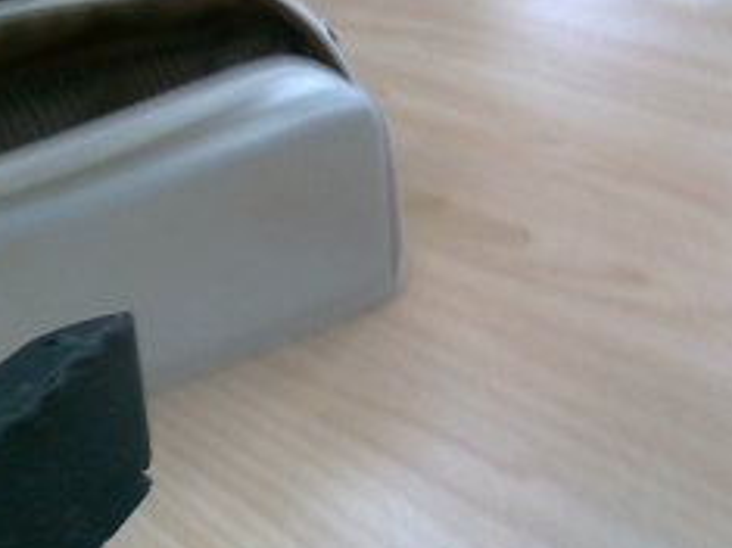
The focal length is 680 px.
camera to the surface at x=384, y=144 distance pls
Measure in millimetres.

about 203 millimetres

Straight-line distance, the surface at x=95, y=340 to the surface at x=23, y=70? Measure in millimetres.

about 172 millimetres

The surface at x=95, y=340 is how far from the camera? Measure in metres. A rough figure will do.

about 0.08 metres

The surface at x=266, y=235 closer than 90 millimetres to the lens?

no

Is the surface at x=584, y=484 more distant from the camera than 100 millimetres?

yes

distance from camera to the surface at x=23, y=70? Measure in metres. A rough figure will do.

about 0.22 metres

